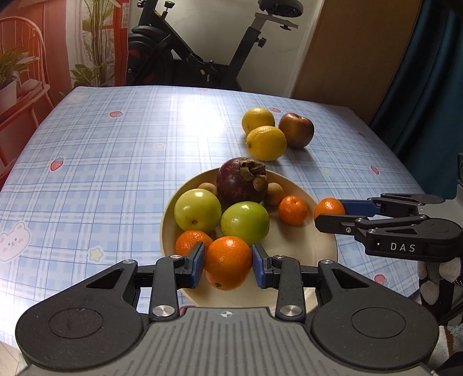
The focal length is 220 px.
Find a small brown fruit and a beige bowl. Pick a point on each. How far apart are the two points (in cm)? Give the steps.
Small brown fruit: pixel (275, 193), depth: about 26.0 cm
Beige bowl: pixel (304, 243), depth: about 24.2 cm
Difference across the image: about 6.8 cm
Depth difference = 26.0 - 24.2 = 1.8 cm
Straight-line distance = sqrt(difference across the image^2 + depth difference^2) = sqrt(6.8^2 + 1.8^2) = 7.0 cm
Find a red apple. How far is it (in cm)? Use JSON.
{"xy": [298, 128], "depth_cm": 33.6}
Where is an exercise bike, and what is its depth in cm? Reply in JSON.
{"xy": [152, 64], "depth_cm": 97.3}
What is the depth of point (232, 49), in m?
1.094
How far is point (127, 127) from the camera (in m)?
0.334
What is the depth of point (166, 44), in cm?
87.1
